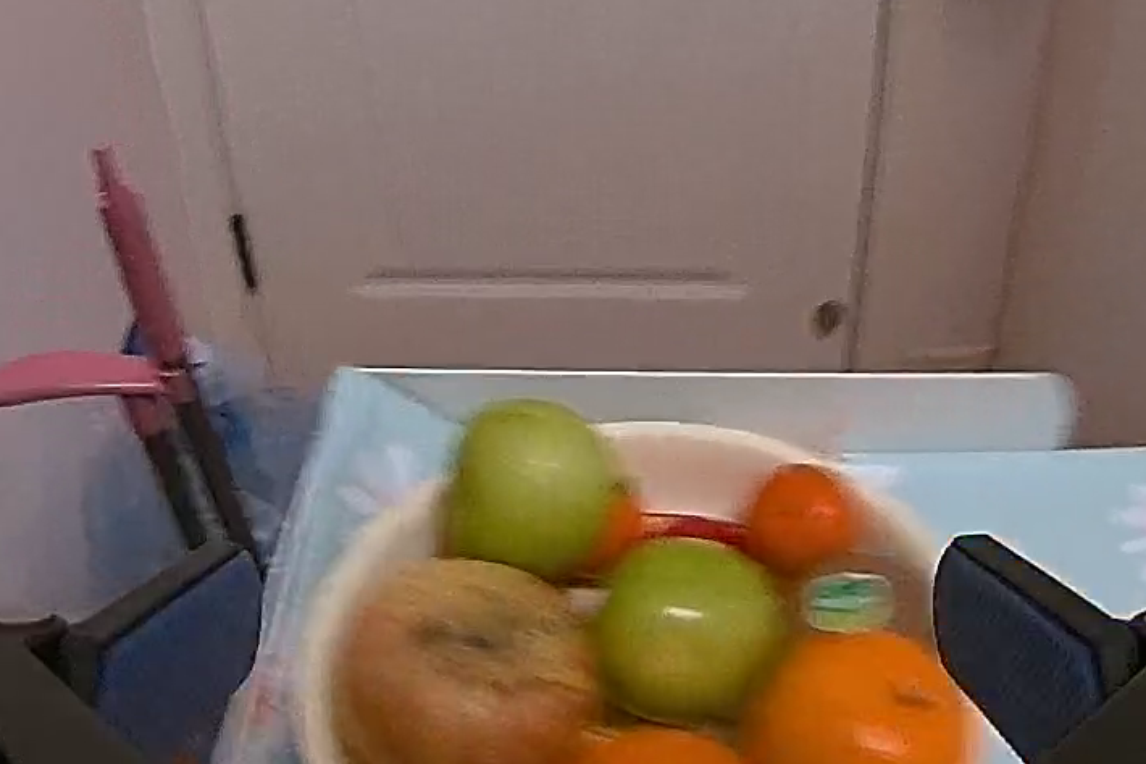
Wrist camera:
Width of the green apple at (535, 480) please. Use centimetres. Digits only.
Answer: 4.6
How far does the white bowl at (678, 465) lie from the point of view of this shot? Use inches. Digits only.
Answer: 16.2
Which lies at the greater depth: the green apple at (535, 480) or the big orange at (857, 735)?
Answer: green apple
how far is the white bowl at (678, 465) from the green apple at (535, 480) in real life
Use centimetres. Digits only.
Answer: 8.8
